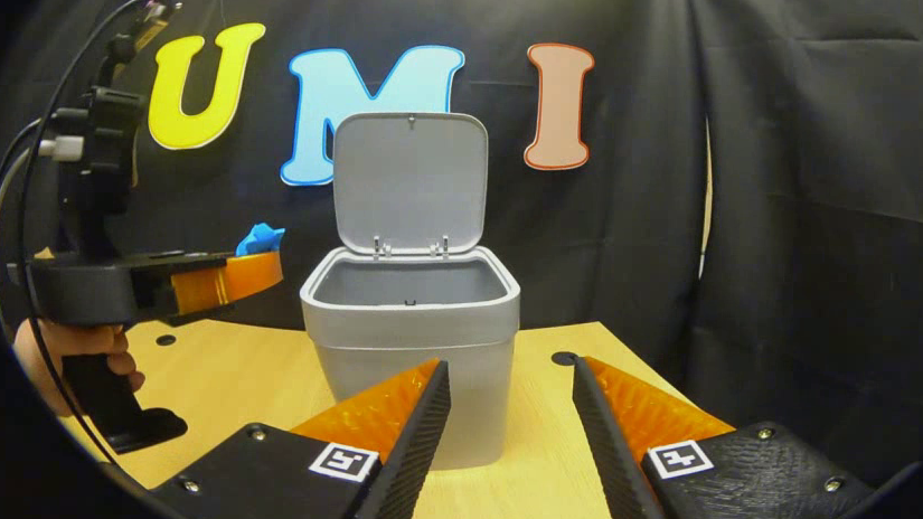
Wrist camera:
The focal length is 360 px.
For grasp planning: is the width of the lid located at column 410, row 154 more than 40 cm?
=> no
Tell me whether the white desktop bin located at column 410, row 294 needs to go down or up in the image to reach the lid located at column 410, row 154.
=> up
